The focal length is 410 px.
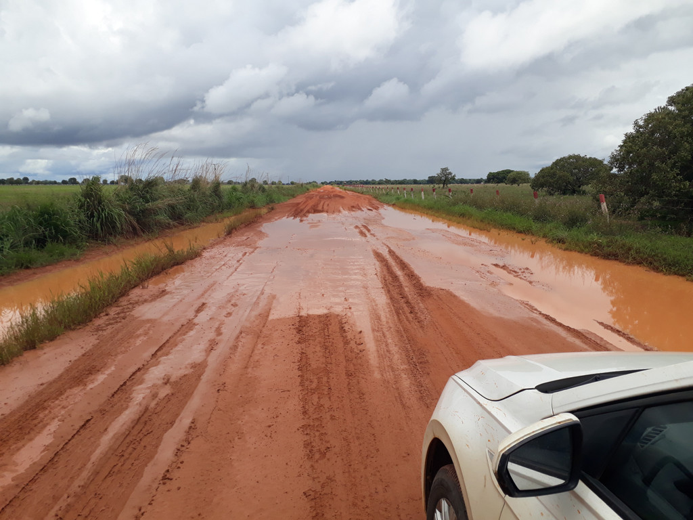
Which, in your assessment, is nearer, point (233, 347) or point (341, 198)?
point (233, 347)

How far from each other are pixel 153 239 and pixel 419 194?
88.3 ft

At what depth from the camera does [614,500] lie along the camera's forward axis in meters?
1.25

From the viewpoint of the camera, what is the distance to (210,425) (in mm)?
3672

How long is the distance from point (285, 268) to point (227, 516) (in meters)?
7.05

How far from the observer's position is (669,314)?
6.57 metres

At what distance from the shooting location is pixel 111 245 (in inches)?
563

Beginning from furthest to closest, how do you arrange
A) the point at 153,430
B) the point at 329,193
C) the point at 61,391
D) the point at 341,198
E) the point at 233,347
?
the point at 329,193
the point at 341,198
the point at 233,347
the point at 61,391
the point at 153,430

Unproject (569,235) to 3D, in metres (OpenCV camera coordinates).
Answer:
(6.75, -0.75, 12.45)

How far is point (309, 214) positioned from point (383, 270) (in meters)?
14.6

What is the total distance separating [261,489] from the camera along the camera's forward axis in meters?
2.92

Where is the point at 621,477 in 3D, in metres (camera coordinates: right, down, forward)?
(0.88, 0.70, 1.32)

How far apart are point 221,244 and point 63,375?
9236 mm

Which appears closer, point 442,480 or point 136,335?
point 442,480

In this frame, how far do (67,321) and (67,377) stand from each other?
5.89 feet

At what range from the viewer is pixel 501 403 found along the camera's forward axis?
185cm

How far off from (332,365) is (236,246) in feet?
29.7

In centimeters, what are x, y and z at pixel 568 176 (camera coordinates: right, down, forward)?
(1566, -590, 2905)

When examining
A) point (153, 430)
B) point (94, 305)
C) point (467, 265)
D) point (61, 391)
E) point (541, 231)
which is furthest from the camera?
point (541, 231)

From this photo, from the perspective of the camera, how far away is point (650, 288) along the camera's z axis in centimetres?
797

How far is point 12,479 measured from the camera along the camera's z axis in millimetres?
3053

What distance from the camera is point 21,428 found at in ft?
12.1
